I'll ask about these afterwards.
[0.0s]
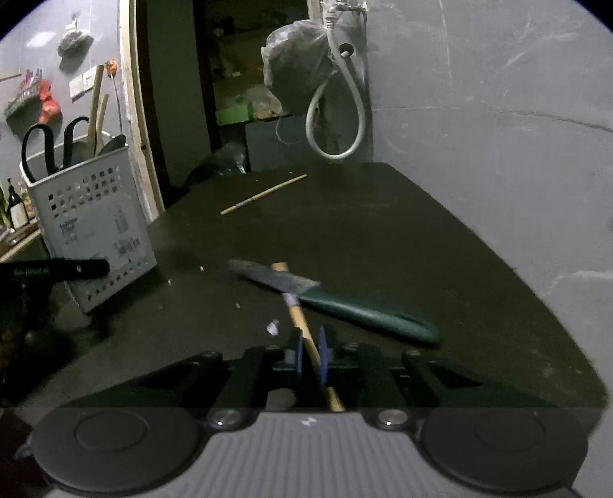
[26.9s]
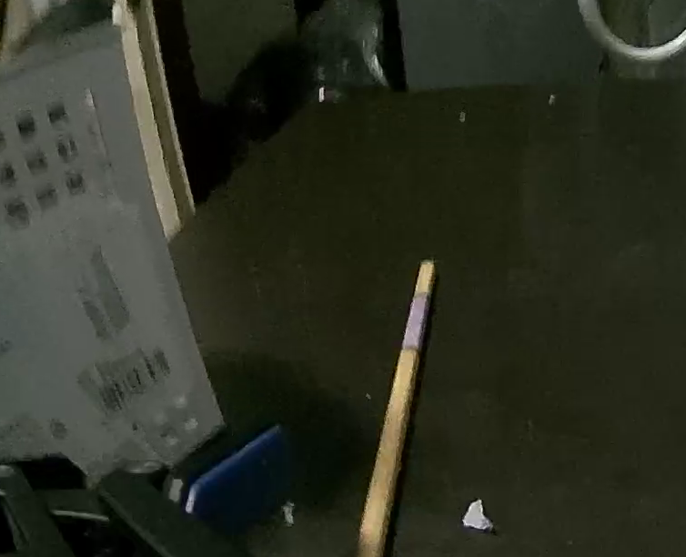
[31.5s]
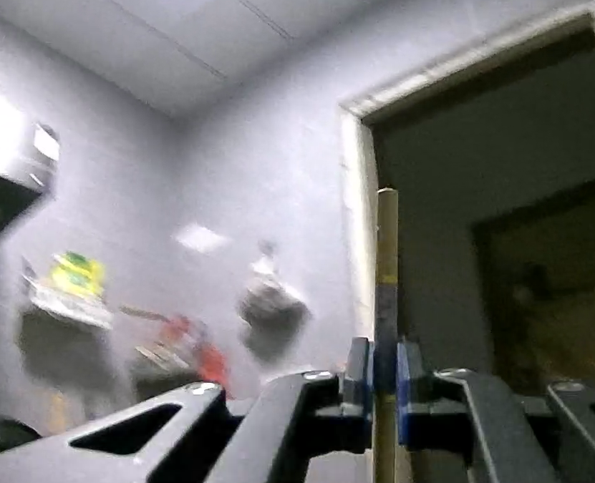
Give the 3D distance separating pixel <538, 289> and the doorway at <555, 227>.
About 30.0 centimeters.
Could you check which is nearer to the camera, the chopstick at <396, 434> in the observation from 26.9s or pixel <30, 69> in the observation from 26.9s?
Pixel <30, 69> in the observation from 26.9s.
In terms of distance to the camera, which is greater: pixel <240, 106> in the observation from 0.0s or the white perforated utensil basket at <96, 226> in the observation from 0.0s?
Pixel <240, 106> in the observation from 0.0s.
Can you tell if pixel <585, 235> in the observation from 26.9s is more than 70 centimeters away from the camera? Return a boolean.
False
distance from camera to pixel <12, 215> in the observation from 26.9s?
About 16.4 centimeters.
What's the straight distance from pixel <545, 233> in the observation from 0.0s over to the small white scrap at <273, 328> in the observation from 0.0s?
About 22.9 centimeters.
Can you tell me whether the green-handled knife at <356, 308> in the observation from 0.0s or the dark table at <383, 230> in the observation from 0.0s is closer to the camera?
The green-handled knife.
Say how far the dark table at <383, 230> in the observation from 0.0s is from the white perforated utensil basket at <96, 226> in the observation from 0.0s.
About 31.1 centimeters.
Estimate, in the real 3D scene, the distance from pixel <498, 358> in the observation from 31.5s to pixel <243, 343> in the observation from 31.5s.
About 131.1 centimeters.
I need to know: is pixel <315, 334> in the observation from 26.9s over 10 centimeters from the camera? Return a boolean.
True
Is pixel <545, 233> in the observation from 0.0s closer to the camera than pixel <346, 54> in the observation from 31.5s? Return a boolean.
True
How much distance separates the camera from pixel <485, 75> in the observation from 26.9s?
About 117.7 centimeters.
